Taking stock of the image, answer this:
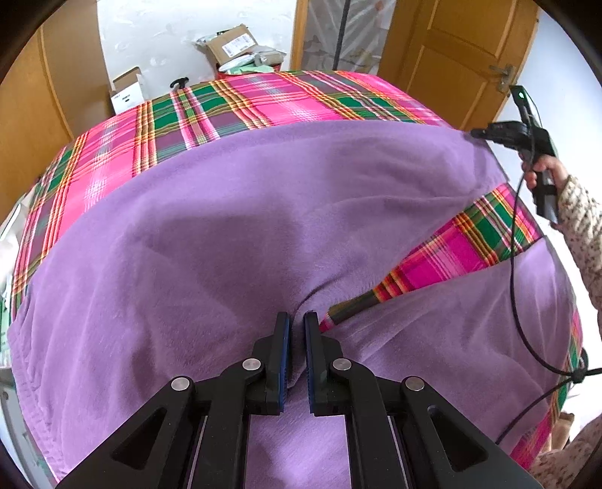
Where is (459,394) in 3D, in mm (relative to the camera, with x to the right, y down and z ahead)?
(109, 93, 111)

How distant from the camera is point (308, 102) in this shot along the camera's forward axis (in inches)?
11.43

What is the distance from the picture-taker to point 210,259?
0.145 m

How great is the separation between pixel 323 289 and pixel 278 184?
95mm

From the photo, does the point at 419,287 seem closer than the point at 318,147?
Yes

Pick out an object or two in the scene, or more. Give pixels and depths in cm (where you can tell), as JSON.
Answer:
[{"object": "large purple fleece garment", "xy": [233, 241], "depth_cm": 15.3}, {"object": "white box", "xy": [125, 94]}, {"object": "black cable", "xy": [512, 286]}]

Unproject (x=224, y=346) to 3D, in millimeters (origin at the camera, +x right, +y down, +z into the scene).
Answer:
(-42, 49, 119)

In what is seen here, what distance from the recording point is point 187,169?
187 millimetres

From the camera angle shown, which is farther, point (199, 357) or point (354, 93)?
point (354, 93)

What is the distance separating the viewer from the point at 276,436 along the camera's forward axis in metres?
0.100

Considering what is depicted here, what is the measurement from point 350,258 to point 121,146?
326mm

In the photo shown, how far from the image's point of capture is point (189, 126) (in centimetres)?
24.1

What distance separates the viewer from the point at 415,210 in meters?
0.193

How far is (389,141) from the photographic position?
0.239 metres

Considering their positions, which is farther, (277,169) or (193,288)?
(277,169)

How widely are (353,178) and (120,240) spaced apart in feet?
0.680

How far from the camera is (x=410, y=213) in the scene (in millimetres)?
191

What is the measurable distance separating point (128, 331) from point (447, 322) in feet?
0.701
